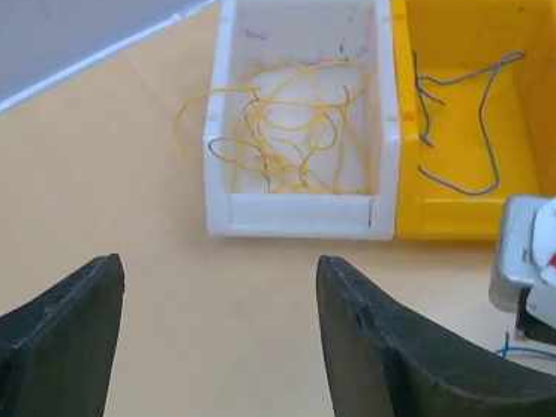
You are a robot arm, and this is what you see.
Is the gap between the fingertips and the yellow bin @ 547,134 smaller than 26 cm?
no
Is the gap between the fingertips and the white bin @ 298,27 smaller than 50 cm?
yes
